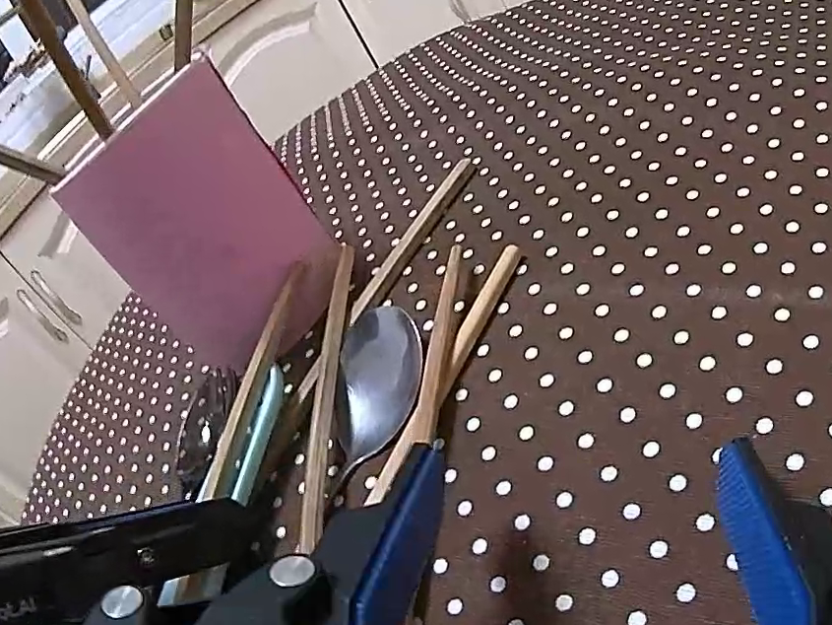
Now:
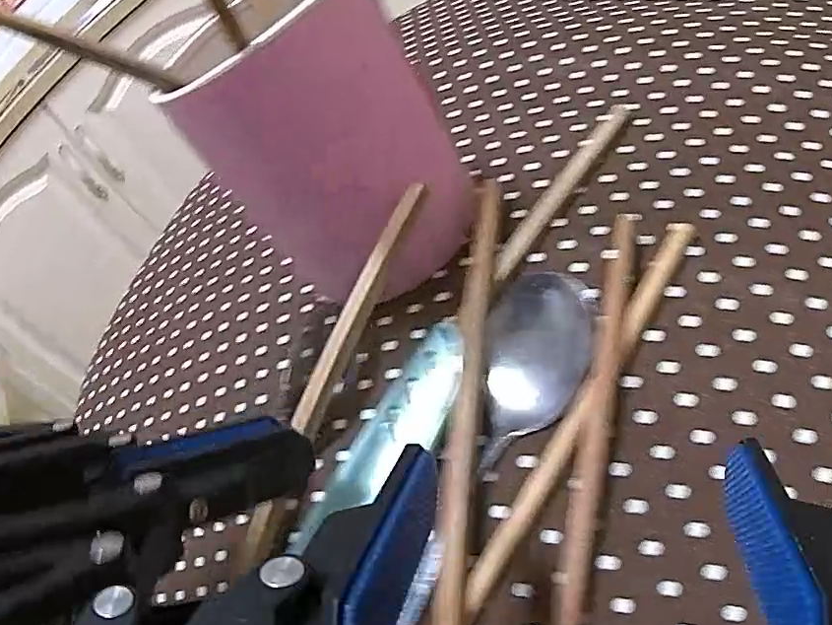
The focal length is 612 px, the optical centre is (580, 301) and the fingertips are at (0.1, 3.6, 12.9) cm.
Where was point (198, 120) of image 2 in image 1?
[79, 206]
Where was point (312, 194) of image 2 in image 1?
[186, 270]
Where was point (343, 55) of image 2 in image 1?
[202, 138]
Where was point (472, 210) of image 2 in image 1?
[332, 272]
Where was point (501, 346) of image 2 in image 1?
[350, 382]
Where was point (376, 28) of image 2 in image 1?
[230, 109]
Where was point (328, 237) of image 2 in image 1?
[210, 313]
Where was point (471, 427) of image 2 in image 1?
[325, 460]
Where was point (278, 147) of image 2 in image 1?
[151, 227]
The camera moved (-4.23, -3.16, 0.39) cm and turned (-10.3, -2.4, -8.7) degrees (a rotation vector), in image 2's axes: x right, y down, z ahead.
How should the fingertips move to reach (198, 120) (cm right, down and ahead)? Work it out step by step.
Same point in image 1: (79, 206)
Lens distortion: too large to triangulate
Depth by eye ≈ 14.7 cm
Right of the camera ≈ -11.1 cm
Down from the camera ≈ -5.3 cm
From the fingertips = (right, down, depth) - fingertips = (-11.1, -5.3, 14.7) - (0.1, 3.6, 12.9) = (-11.2, -8.9, 1.8) cm
Would closing now pinch that exact spot? no
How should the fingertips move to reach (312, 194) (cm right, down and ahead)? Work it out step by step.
Same point in image 1: (186, 270)
Lens distortion: too large to triangulate
Depth by eye ≈ 17.6 cm
Right of the camera ≈ -8.4 cm
Down from the camera ≈ -3.3 cm
From the fingertips = (right, down, depth) - fingertips = (-8.4, -3.3, 17.6) - (0.1, 3.6, 12.9) = (-8.5, -6.9, 4.7) cm
Would closing now pinch that exact spot? no
